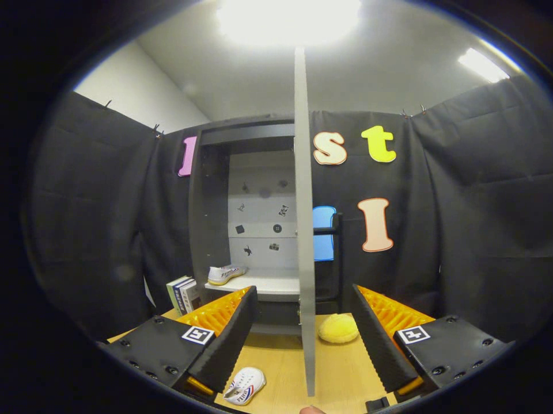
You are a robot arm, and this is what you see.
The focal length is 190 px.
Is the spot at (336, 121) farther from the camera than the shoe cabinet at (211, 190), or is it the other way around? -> The spot at (336, 121) is further away.
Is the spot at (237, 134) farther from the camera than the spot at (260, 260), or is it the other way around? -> The spot at (260, 260) is further away.
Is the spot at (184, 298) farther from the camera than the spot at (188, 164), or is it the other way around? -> The spot at (188, 164) is further away.
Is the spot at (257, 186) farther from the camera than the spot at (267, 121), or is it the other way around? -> The spot at (257, 186) is further away.
